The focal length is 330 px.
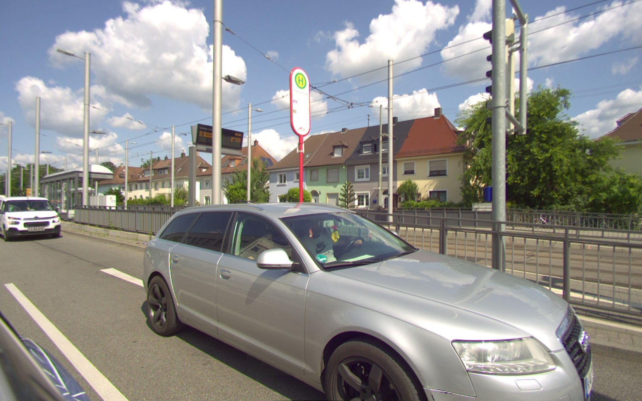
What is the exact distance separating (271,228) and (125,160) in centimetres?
4273

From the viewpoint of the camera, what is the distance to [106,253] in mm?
10062

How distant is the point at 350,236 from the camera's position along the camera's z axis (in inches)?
152

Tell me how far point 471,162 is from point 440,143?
6.41 m

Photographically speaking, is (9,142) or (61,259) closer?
(61,259)

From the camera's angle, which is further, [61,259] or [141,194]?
[141,194]

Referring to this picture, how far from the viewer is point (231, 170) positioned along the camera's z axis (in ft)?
173

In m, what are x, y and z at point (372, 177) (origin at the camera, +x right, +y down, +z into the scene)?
(6.14, -2.34, 36.13)

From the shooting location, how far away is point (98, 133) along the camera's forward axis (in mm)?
17669

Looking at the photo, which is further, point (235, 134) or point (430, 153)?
point (430, 153)

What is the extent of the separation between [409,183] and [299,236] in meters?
25.4

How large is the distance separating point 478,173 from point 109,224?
24.0 metres

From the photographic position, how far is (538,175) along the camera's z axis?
23.0 meters

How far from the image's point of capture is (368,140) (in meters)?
37.6

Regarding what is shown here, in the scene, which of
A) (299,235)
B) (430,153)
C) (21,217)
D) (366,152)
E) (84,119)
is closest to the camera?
(299,235)

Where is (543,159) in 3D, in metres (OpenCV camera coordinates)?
(14.71, -2.49, 21.57)

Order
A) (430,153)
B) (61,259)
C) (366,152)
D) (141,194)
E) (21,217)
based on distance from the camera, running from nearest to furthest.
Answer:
(61,259) < (21,217) < (430,153) < (366,152) < (141,194)

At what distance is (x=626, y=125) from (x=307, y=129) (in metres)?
29.1

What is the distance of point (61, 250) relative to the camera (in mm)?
10888

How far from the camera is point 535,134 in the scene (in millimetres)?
22939

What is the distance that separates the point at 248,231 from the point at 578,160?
78.7 feet

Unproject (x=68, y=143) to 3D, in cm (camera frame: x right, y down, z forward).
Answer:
(-1956, -428, 2638)

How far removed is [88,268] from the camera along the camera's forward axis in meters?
7.81
